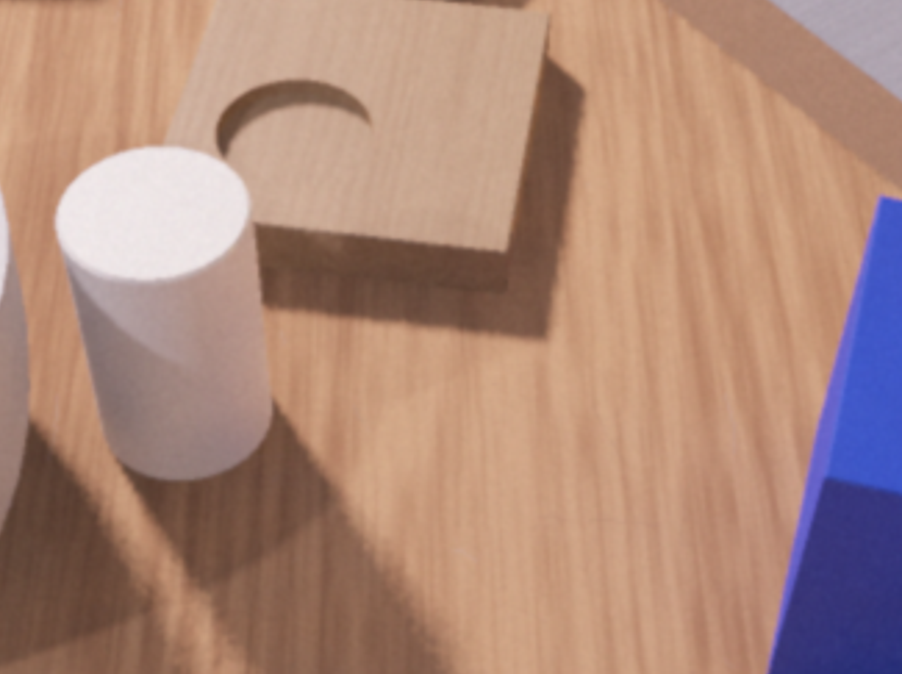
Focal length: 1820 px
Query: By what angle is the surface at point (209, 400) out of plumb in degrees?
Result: 0 deg
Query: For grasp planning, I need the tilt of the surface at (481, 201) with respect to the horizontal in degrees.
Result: 0 deg
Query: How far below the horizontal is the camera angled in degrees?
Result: 48 deg
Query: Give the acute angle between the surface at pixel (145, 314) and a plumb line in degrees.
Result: 0 deg
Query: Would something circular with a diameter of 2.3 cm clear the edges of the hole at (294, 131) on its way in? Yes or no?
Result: yes
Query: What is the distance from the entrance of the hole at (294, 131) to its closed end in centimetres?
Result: 0.5 cm
